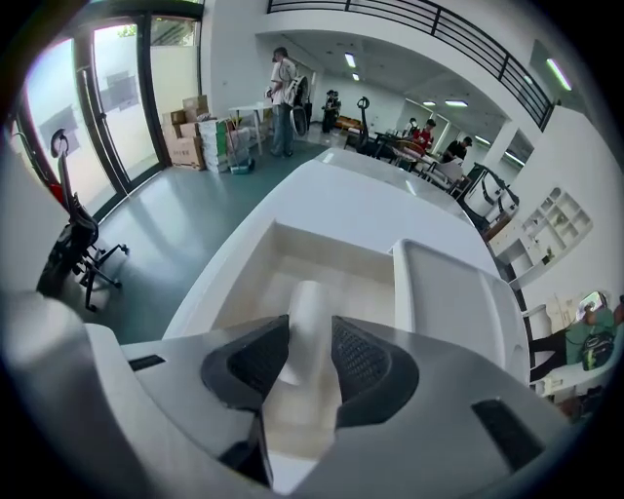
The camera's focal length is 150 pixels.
Using depth, how far is the point at (183,256) from the point at (352,143)?
(A) 164 cm
(B) 79 cm
(C) 343 cm
Answer: C
Work out how far the point at (302,197) is from the camera's viewpoint.
(A) 47 cm
(B) 19 cm
(C) 30 cm
Answer: C
When you look at this photo, can you tell me which of the two, the point at (236,143) or the point at (352,143), is positioned farther away from the camera that took it?
(A) the point at (352,143)
(B) the point at (236,143)
Answer: A
I need the actual distance from the point at (305,211) to the point at (236,143), not the on-screen one.
(A) 499 cm
(B) 210 cm
(C) 324 cm
(D) 136 cm
Answer: B
